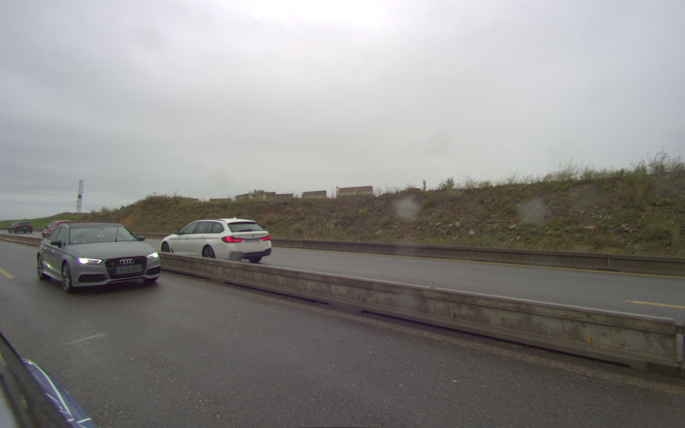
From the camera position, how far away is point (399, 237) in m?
21.5

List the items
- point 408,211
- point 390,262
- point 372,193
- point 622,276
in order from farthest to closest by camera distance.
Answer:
point 372,193 > point 408,211 > point 390,262 > point 622,276

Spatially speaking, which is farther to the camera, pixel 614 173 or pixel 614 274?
pixel 614 173

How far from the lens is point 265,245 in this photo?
9.37 metres

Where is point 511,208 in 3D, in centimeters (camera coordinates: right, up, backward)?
(968, 25, -1979)

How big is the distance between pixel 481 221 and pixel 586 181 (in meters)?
5.75

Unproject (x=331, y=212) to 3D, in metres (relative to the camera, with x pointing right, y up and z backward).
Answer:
(-0.48, 0.07, -29.31)

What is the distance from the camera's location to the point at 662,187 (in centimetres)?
1655

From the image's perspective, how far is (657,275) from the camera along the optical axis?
8665 mm

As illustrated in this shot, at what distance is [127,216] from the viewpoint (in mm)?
51327

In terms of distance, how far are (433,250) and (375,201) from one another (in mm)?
14793

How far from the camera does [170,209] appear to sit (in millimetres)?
42720

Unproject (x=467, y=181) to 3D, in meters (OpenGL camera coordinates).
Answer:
(8.52, 1.98, -23.36)

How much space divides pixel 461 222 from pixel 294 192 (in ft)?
55.8

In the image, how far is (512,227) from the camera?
61.1 ft

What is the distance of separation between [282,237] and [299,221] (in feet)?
64.5

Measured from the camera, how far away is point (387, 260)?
41.1 ft

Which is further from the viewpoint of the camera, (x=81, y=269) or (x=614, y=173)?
(x=614, y=173)

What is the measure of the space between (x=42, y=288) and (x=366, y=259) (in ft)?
29.5

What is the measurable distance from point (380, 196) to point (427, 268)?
17766 millimetres

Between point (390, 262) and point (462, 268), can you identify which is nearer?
point (462, 268)

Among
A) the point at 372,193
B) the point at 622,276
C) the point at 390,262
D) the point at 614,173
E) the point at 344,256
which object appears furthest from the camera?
the point at 372,193

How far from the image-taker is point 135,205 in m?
50.3
